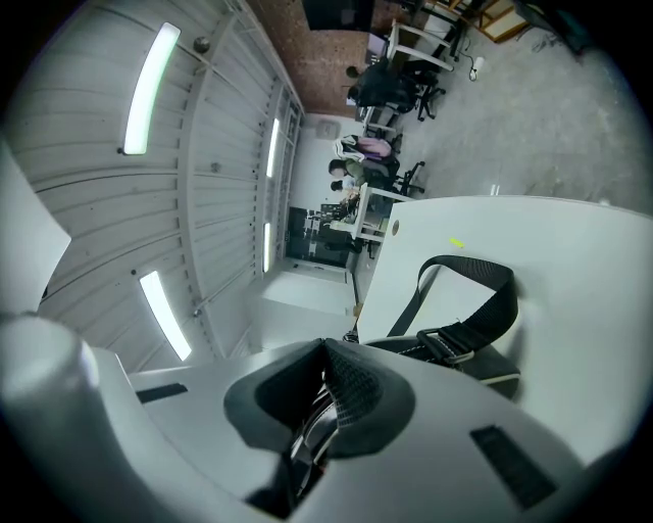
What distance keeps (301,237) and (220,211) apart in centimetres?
277.4

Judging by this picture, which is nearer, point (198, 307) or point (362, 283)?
point (198, 307)

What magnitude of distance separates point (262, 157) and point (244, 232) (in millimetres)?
1719

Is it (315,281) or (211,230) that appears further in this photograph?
(315,281)

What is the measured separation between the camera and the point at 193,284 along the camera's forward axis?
1.814m

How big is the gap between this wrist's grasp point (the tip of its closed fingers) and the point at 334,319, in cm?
346.4

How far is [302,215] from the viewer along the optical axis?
4.542 metres

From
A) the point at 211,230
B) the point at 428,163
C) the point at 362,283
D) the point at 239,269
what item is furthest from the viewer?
the point at 362,283

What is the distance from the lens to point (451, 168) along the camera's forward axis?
1.107 m

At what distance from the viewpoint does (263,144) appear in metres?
2.722

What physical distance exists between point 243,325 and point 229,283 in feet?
4.916

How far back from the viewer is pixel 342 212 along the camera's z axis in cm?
168.6

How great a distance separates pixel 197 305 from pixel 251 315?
1767 mm

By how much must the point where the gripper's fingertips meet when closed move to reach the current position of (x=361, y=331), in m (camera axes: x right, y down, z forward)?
(0.173, 0.250, 0.559)

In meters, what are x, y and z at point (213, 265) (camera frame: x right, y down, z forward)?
(-1.944, -0.010, 2.328)

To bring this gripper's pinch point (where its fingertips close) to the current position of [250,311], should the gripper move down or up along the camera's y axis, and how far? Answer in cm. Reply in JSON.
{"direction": "down", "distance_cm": 109.2}

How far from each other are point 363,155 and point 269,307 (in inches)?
136.59

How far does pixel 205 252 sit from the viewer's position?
208.2 centimetres

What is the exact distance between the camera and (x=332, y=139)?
11.993ft

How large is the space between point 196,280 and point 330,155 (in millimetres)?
4389

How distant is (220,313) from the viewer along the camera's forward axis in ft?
8.727

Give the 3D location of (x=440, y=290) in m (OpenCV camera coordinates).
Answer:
(0.205, 0.045, 0.236)

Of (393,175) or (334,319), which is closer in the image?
(393,175)

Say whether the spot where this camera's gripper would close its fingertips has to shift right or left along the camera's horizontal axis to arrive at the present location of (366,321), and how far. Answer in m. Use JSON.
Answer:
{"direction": "right", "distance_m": 0.185}

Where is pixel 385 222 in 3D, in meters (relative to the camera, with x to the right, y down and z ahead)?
(0.959, -0.700, 2.335)

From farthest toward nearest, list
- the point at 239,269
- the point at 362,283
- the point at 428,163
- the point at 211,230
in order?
the point at 362,283
the point at 239,269
the point at 211,230
the point at 428,163

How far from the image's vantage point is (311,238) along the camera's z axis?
479.9 cm
